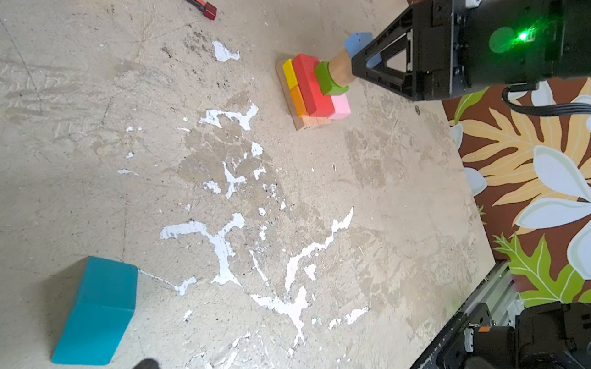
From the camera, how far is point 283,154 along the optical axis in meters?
0.335

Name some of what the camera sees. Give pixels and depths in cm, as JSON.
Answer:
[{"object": "teal block", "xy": [95, 311], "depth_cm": 17.4}, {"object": "bench", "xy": [16, 123], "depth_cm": 20.2}, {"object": "pink block", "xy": [340, 107], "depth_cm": 35.0}, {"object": "upright wooden cylinder", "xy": [340, 65], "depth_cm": 31.4}, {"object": "long red block", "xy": [310, 85], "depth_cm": 32.6}]

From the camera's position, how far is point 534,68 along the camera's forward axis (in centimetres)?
20.2

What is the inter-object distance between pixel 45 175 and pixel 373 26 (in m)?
0.544

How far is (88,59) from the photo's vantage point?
24.0 cm

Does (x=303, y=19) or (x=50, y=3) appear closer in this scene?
(x=50, y=3)

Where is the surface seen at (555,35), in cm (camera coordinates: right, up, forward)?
(16.3, 8.7, 18.9)

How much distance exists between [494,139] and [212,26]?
25.41 inches

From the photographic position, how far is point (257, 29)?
0.367 metres

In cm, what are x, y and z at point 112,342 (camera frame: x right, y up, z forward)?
(-10.9, -8.9, 18.6)

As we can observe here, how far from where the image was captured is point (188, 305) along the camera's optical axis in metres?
0.230

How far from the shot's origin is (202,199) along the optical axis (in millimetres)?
262

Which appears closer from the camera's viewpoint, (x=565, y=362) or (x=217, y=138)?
(x=217, y=138)

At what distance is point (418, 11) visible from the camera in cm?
23.1

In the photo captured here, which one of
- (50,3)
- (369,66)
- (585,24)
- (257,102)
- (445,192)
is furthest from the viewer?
(445,192)

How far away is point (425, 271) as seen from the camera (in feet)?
1.486

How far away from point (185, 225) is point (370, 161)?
0.920 feet

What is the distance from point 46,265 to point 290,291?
0.182 metres
